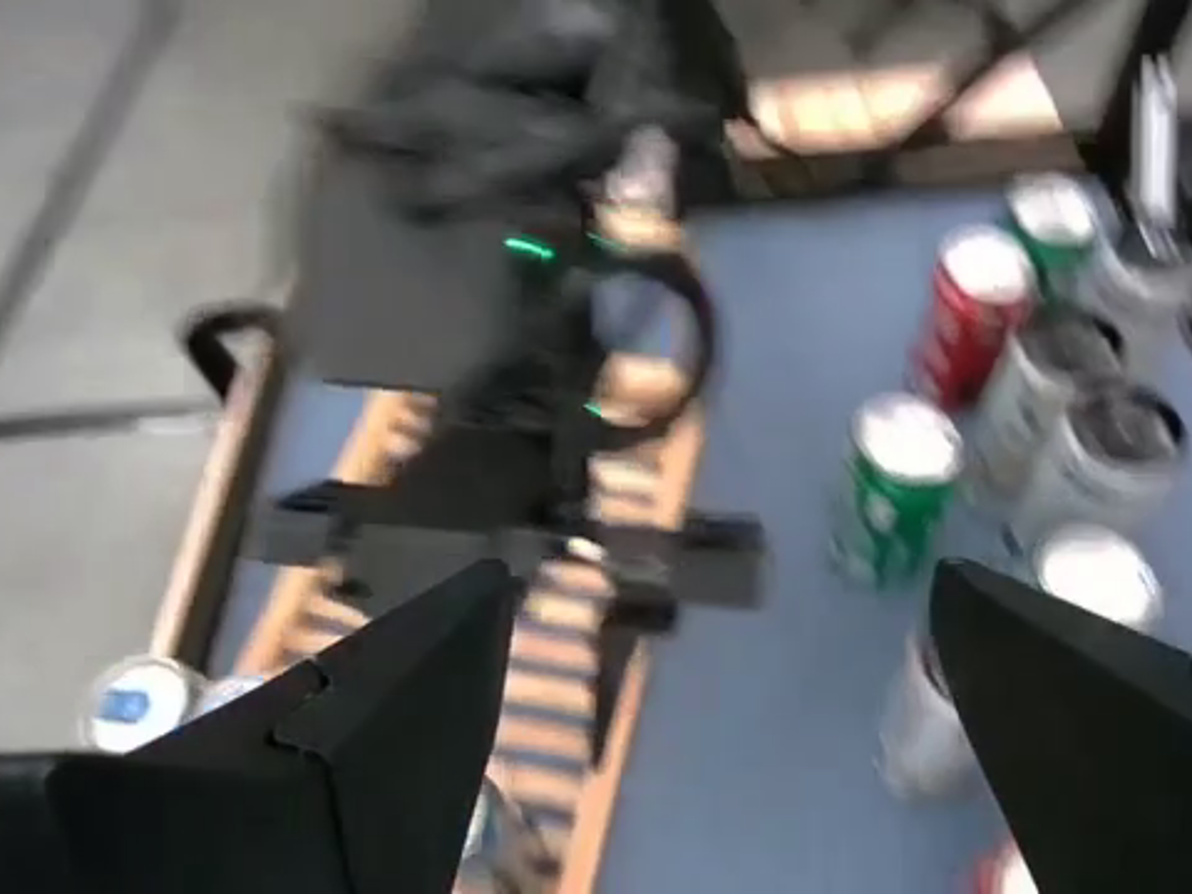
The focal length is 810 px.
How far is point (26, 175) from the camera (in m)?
2.316
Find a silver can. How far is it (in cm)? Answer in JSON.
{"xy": [1064, 348], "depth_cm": 43.9}
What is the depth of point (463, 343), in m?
0.205
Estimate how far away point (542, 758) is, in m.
0.475
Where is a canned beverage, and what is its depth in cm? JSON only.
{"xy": [1106, 468], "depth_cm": 39.2}
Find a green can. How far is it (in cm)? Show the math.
Location: (907, 455)
Opposite edges: (843, 480), (947, 503)
Span in the image = √((947 - 843)² + (503 - 480)²) = 107 px
True span ≈ 5.8 cm
Distance from the camera = focal length · true span / span in the image = 810 · 5.8 / 107 = 43.9 cm
